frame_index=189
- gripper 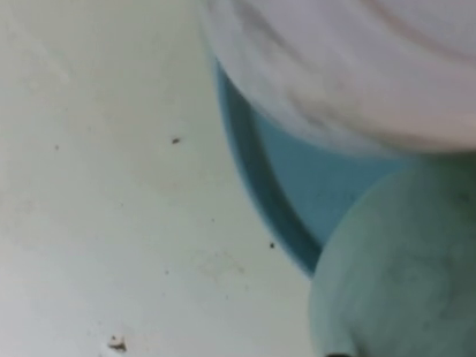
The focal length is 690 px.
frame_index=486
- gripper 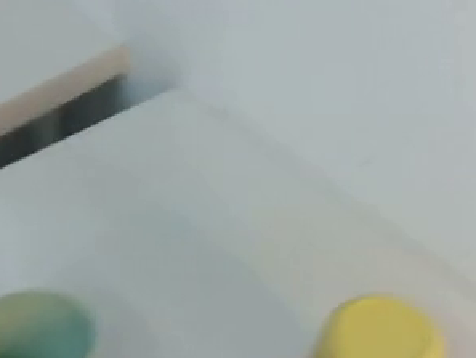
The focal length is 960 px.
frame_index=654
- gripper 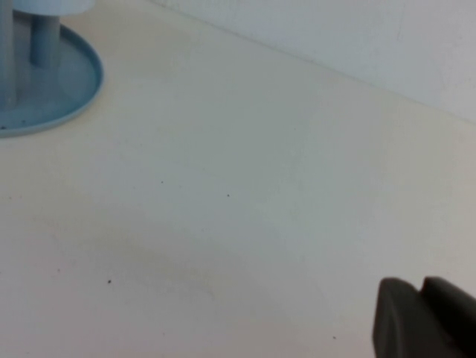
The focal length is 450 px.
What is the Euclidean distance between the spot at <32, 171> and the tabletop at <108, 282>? 10.1 centimetres
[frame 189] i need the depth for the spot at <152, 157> 23.4 centimetres
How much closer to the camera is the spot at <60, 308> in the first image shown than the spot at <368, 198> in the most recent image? 14.6 centimetres
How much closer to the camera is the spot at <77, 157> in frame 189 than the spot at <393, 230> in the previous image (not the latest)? 50.2 centimetres
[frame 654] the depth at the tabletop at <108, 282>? 25.9 centimetres
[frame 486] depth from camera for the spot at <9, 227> 76.2 centimetres
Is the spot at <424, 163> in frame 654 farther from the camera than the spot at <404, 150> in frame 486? no
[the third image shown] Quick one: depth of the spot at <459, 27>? 53.0 centimetres
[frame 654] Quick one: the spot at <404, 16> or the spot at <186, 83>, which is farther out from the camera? the spot at <404, 16>
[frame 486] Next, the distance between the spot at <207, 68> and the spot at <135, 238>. 17.4 centimetres
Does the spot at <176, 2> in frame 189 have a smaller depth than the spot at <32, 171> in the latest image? yes
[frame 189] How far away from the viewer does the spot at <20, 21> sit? 23.2 centimetres
